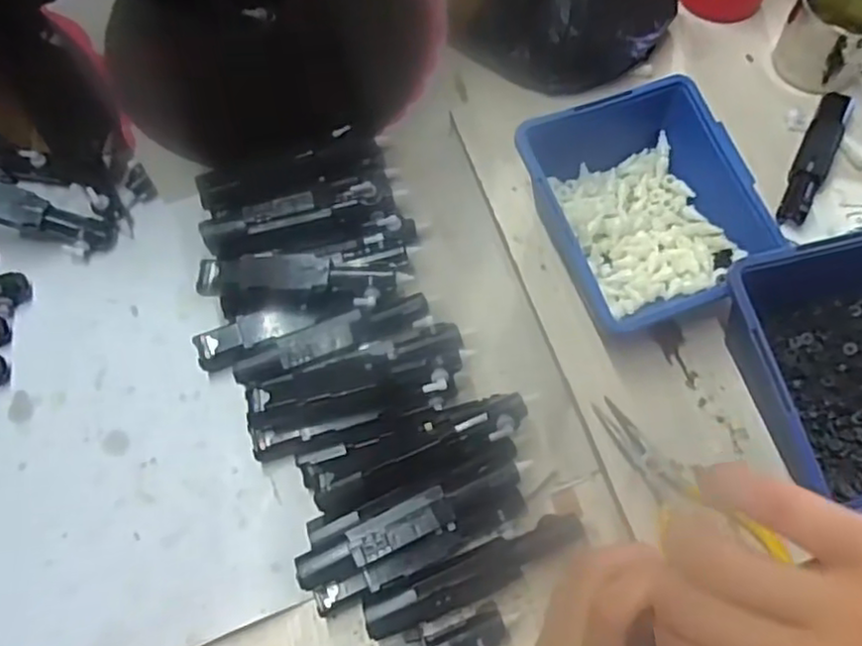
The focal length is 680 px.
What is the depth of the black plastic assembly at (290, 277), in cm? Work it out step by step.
Endpoints: (196, 281), (413, 276)
Actual span ~ 13.3 cm
Span in pixels = sqrt((413 - 196)**2 + (281 - 276)**2) = 217 px
Distance from the camera = focal length * actual span / span in pixels = 680 * 13.3 / 217 = 41.7 cm
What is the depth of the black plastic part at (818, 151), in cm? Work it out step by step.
Endpoints: (841, 94), (787, 224)
Actual span ~ 9.7 cm
Span in pixels = sqrt((841 - 787)**2 + (224 - 94)**2) = 141 px
Distance from the camera = focal length * actual span / span in pixels = 680 * 9.7 / 141 = 46.8 cm
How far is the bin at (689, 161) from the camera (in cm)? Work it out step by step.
Endpoints: (594, 101), (700, 307)
Actual span ~ 14.1 cm
Span in pixels = sqrt((700 - 594)**2 + (307 - 101)**2) = 232 px
Distance from the camera = focal length * actual span / span in pixels = 680 * 14.1 / 232 = 41.3 cm
